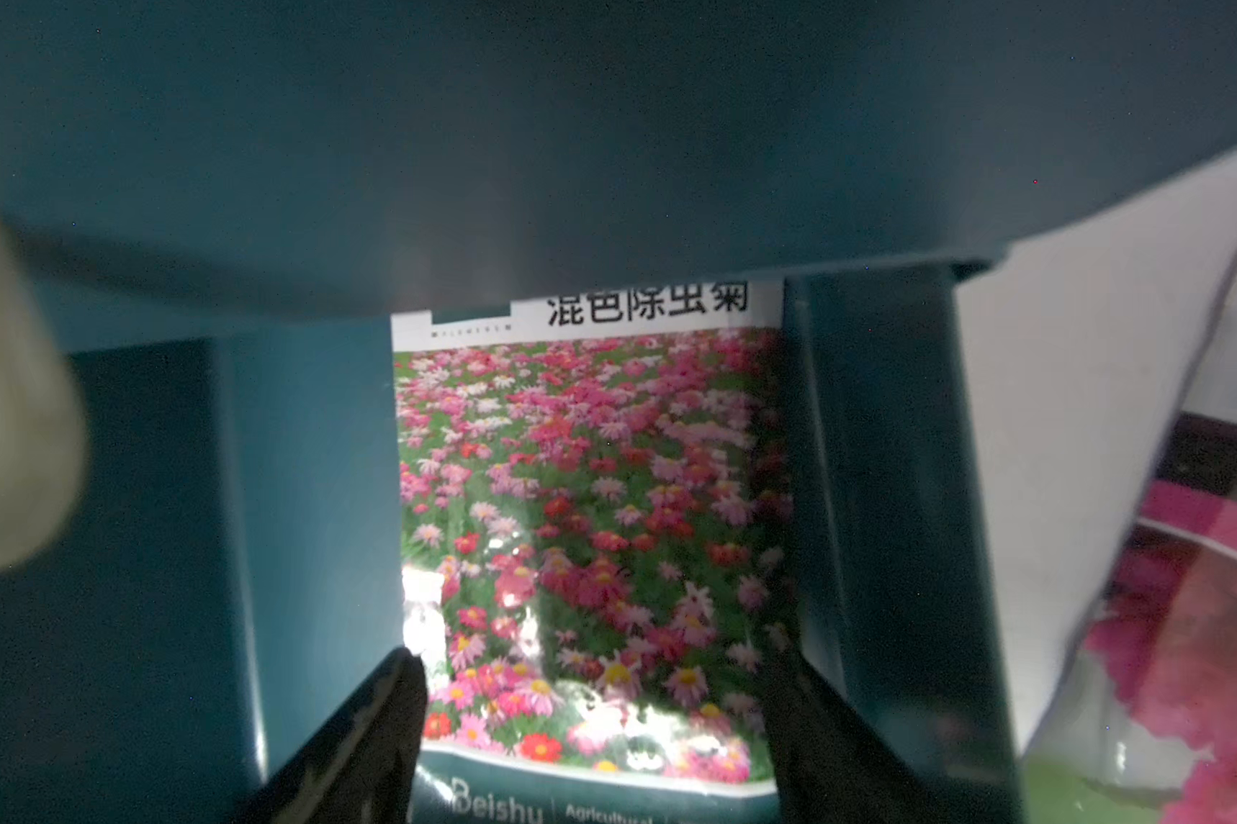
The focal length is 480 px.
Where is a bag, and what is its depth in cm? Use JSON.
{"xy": [597, 490], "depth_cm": 13.6}
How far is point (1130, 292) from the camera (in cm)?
11.9
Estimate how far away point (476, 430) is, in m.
0.142
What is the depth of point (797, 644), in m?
0.126
